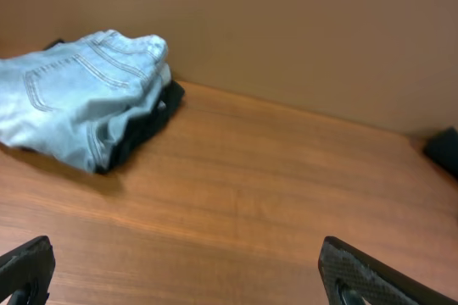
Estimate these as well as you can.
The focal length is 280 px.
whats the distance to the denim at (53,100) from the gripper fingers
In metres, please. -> 0.392 m
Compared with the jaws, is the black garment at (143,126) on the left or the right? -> left
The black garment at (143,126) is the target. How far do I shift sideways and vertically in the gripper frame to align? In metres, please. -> 0.071 m to the left and 0.083 m down
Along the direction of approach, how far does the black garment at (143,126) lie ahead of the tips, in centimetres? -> 34.0 cm
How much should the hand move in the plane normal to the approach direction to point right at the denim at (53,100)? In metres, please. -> 0.202 m to the left and 0.038 m down
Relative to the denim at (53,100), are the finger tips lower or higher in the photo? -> lower
